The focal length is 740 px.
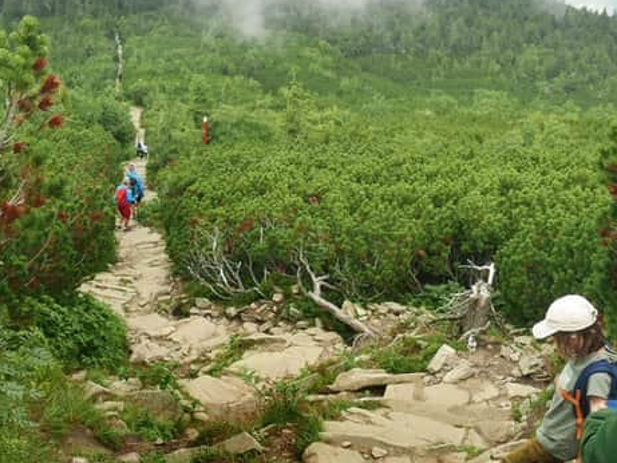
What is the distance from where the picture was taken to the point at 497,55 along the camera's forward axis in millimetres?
77796

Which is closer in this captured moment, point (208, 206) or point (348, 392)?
point (348, 392)

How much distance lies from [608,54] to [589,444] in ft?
276

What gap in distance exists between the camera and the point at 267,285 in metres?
14.2

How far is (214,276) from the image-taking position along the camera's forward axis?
1508cm

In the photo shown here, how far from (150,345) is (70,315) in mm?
1868

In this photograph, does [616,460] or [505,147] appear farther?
[505,147]

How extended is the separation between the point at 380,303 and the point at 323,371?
4.27 meters

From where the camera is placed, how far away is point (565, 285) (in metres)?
9.65

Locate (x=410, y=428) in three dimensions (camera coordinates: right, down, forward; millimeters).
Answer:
(933, 1814, 6811)

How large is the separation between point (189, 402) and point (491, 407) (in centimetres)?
312

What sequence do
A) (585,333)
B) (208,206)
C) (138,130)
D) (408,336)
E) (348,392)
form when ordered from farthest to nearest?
(138,130) → (208,206) → (408,336) → (348,392) → (585,333)

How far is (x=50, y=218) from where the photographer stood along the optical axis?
974 cm

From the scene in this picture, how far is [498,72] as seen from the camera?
72.5 meters

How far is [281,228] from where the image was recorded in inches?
580

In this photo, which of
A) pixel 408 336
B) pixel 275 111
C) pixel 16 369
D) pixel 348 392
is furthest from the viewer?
pixel 275 111

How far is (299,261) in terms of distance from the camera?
14.1 meters

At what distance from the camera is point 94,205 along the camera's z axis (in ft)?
42.3

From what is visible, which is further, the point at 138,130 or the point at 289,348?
the point at 138,130

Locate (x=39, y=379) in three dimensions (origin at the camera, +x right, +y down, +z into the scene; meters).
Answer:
(-2.54, 1.39, 6.94)

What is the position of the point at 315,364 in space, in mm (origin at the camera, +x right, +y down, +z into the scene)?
(87, 1768, 9844)

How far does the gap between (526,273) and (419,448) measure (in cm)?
509

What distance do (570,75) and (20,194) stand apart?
70.7 meters
